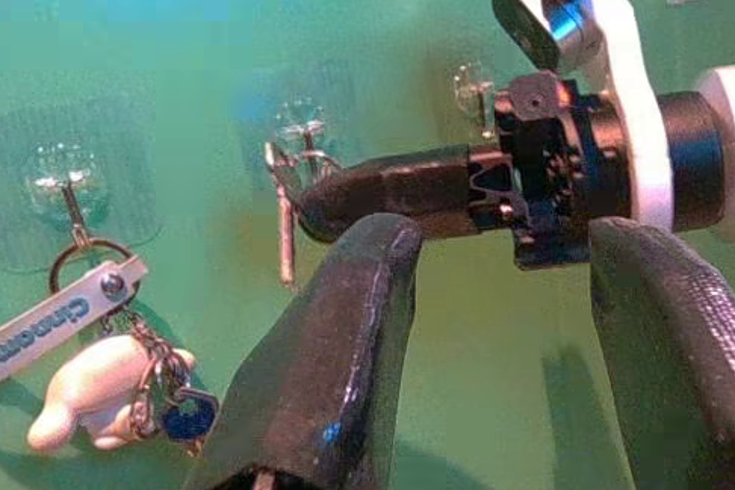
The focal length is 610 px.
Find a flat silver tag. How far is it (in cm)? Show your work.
Position in the image: (46, 327)
Opposite edges: (36, 304), (61, 344)
Apparent size = √((61 - 36)² + (344 - 304)²) = 47 px
Real size ≈ 1.6 cm
Distance from the camera = focal length × real size / apparent size = 610 × 1.6 / 47 = 20.8 cm
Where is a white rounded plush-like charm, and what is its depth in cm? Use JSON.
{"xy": [100, 389], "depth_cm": 20.7}
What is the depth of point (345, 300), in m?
0.072
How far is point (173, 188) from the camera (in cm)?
23.8
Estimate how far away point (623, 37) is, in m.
0.191
